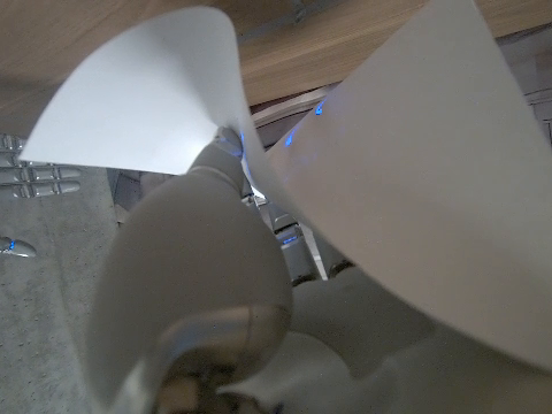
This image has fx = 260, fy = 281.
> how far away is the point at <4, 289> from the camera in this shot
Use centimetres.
The point at <4, 289> lies at roughly 60.0 cm from the camera.
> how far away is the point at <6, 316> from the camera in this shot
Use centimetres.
The point at <6, 316> lies at roughly 60.0 cm from the camera.
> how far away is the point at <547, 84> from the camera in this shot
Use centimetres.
The point at <547, 84> lies at roughly 43.3 cm from the camera.
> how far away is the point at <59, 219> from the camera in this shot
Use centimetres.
The point at <59, 219> lies at roughly 71.3 cm from the camera.
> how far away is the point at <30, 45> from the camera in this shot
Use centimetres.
The point at <30, 45> lies at roughly 26.4 cm from the camera.
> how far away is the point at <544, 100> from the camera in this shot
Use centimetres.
The point at <544, 100> lies at roughly 43.7 cm from the camera.
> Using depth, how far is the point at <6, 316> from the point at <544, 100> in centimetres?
As the crow flies, the point at <6, 316> to the point at <544, 100> is 118.4 cm.
